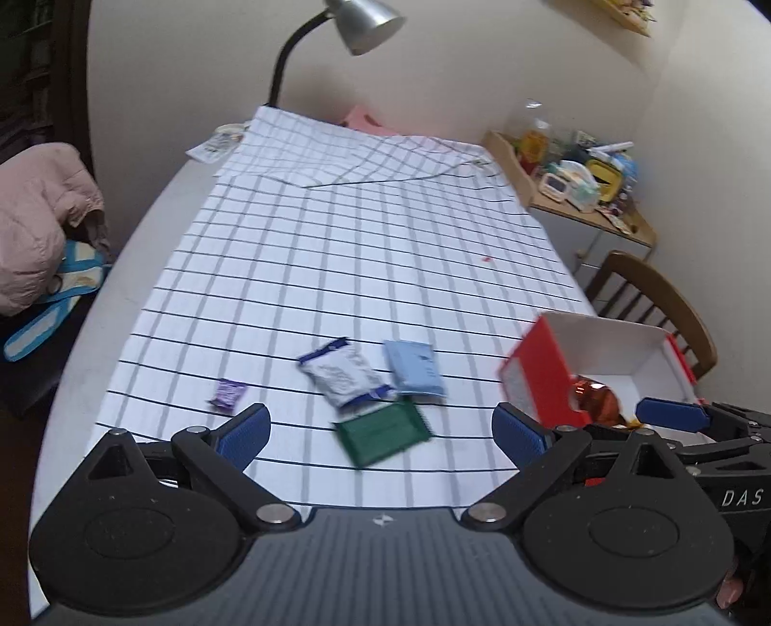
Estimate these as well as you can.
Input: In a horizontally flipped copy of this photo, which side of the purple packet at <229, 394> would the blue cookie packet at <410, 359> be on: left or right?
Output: left
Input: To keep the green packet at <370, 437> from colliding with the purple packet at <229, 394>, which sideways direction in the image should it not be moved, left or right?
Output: left
